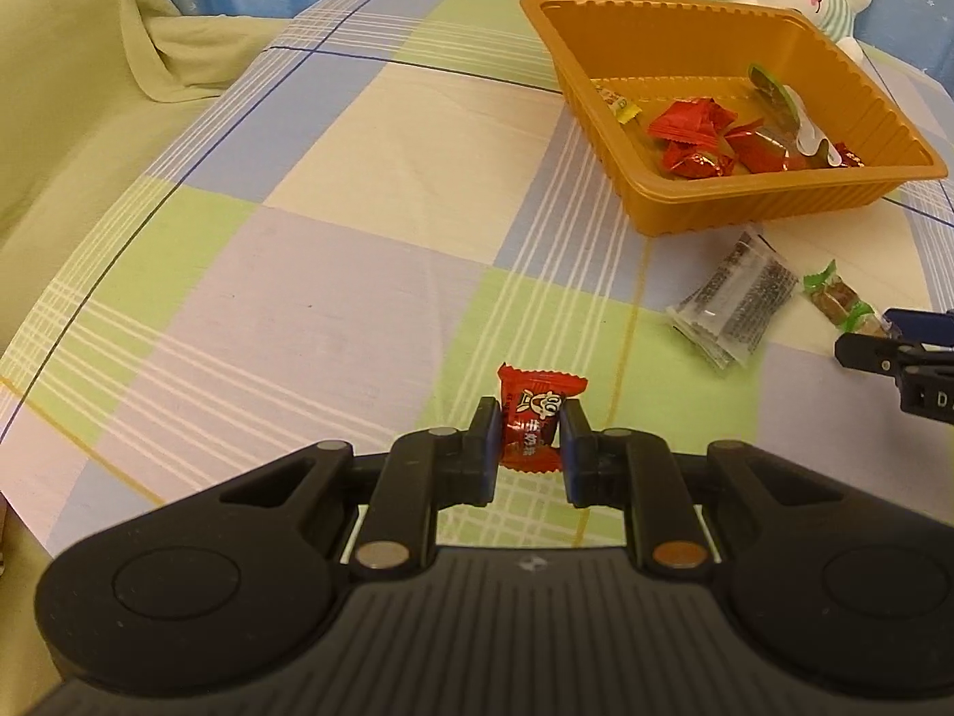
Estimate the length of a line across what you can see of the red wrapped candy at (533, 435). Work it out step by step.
Real span ≈ 3.3 cm
Endpoints: (529, 472), (543, 370)
Span in pixels = √((543 − 529)² + (472 − 370)²) = 103 px
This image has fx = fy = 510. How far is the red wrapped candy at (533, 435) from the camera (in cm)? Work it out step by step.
Depth = focal length × real span / span in pixels = 510 × 3.3 / 103 = 16.3 cm
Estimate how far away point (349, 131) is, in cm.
31.7
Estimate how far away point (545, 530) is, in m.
0.187
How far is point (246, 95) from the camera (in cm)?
33.7
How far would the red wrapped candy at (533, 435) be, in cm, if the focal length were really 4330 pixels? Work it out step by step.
Depth = focal length × real span / span in pixels = 4330 × 3.3 / 103 = 138.7 cm
